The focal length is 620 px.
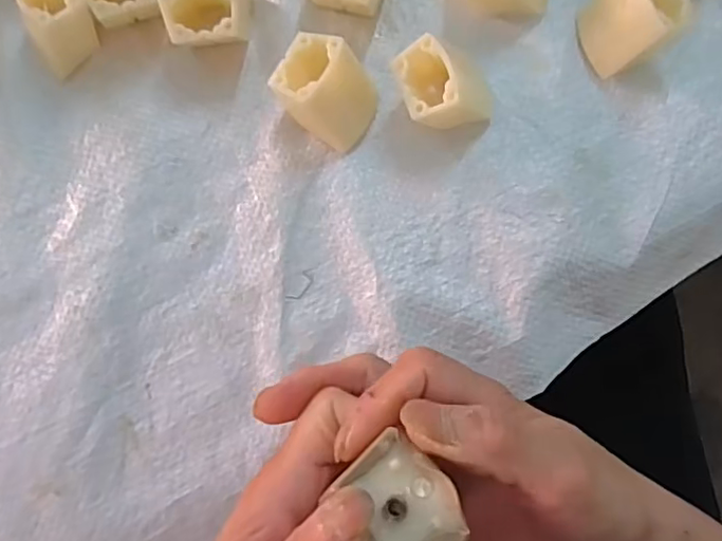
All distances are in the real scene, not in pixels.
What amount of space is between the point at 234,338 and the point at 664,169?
0.221 m

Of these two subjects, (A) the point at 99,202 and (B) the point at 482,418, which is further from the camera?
(A) the point at 99,202

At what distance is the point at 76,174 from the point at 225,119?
76mm

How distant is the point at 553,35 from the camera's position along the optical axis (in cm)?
30.7

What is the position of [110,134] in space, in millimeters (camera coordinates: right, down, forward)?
(-121, -66, 310)

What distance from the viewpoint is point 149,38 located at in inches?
12.57

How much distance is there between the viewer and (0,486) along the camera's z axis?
278 millimetres

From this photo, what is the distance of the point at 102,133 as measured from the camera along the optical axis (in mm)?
311

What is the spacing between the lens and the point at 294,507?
0.195 metres

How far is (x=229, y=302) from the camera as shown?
0.294 metres

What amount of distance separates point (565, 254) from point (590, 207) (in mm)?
27

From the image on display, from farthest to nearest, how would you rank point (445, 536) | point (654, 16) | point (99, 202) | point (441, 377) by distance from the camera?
point (99, 202) → point (654, 16) → point (441, 377) → point (445, 536)

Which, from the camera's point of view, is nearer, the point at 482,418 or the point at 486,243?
the point at 482,418

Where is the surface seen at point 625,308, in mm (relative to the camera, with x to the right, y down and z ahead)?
(133, 19, 306)

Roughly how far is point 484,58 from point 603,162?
7.8 cm

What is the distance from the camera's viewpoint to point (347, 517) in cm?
17.3

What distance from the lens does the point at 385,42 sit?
0.315m

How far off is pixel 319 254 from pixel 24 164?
0.497ft

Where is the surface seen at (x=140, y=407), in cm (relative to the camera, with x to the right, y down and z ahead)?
(-9.9, 6.2, 28.7)

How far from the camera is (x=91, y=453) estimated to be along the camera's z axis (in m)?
0.280

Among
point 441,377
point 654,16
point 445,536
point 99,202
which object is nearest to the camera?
point 445,536

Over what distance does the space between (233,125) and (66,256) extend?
0.100 meters
